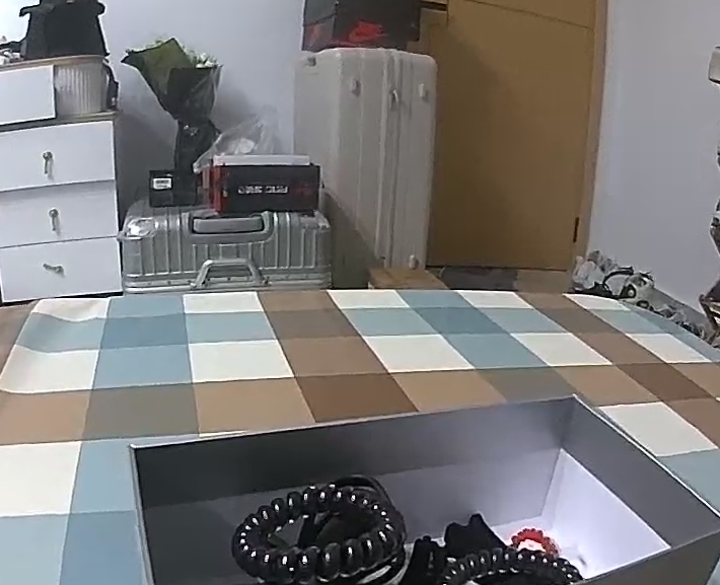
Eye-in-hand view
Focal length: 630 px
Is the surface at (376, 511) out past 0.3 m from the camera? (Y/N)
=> N.
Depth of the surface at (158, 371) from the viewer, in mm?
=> Maybe 384 mm.
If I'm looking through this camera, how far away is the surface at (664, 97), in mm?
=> It's roughly 1979 mm from the lens.
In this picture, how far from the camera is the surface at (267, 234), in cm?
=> That's 138.3 cm.
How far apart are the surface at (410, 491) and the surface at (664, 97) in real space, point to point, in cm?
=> The distance is about 220.4 cm.
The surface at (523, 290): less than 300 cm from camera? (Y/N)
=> Y.
